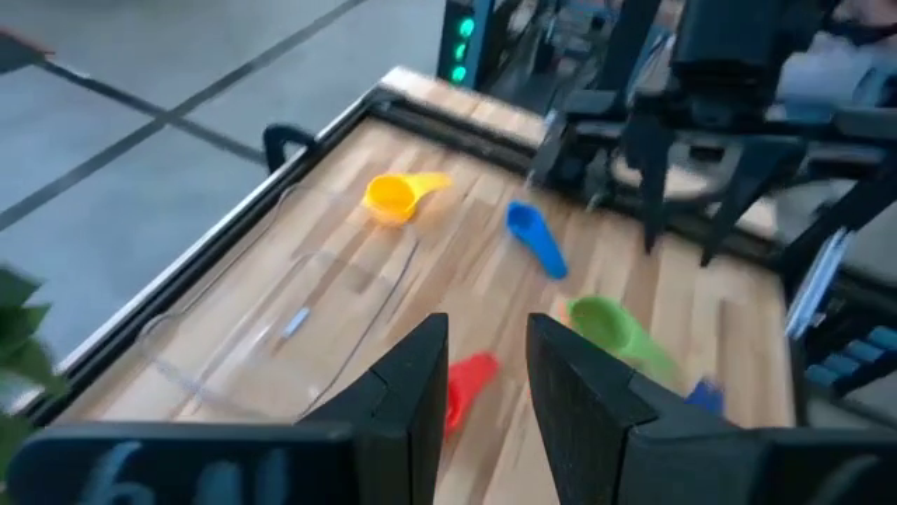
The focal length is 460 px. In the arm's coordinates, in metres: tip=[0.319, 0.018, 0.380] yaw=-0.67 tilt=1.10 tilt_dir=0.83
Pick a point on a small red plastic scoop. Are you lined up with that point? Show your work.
Small red plastic scoop: pixel (471, 372)
Where the gripper would land if it went straight down: below the picture
Error right in the picture: about 0.063 m
Error up in the picture: about 0.188 m
Picture right, in the arm's axes = (cos(yaw), sin(yaw)) = (cos(-0.67), sin(-0.67)) = (0.784, -0.621)
Picture up, in the arm's axes = (-sin(yaw), cos(yaw)) = (0.621, 0.784)
Move = error right * picture right + error up * picture up = 0.063 * (0.784, -0.621) + 0.188 * (0.621, 0.784) = (0.166, 0.108) m
New position = tip + move = (0.319, 0.018) + (0.166, 0.108) = (0.485, 0.126) m
Length of the move = sqrt(0.166^2 + 0.108^2) = 0.198 m
Lined up (within 0.02 m)? 0.198 >= 0.02, so no
